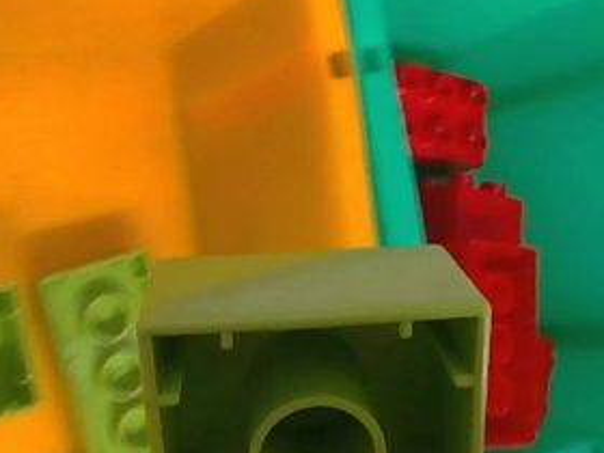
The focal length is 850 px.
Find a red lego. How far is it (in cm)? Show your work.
Position in the image: (445, 104)
Endpoints: (442, 72), (442, 165)
Apparent span = 165 − 72 = 93 px
Physical span ≈ 3.2 cm
Depth = focal length × physical span ÷ apparent span = 850 × 3.2 ÷ 93 = 29.2 cm
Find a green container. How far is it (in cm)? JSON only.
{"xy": [540, 24], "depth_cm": 29.0}
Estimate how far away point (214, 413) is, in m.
0.09
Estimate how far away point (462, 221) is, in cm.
28.0
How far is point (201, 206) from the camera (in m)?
0.25
